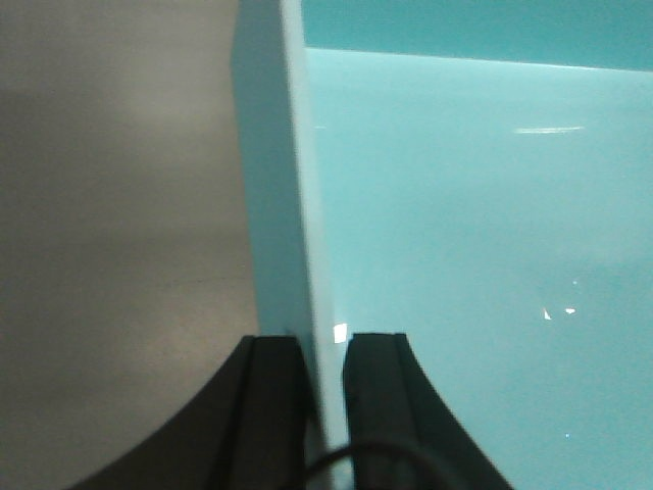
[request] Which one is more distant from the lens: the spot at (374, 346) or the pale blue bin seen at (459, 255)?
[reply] The pale blue bin seen at (459, 255) is further.
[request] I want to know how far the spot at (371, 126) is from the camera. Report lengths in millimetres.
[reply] 213 millimetres.
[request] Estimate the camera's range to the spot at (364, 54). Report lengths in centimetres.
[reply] Its depth is about 21.6 centimetres.
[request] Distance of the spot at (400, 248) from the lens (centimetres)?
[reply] Roughly 20.9 centimetres from the viewpoint.
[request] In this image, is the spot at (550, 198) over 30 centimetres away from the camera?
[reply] No.
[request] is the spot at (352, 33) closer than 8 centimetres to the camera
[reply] No.
